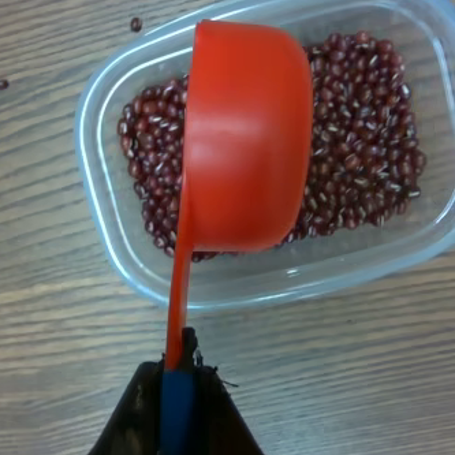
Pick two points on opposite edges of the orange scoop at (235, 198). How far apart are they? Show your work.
Real size ≈ 2.9 cm
Edge pixels: (181, 194), (300, 204)
Size in pixels = √((300 − 181)² + (204 − 194)²) = 119 px
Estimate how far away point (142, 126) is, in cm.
20.2
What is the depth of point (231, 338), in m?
0.27
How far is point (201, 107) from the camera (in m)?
0.10
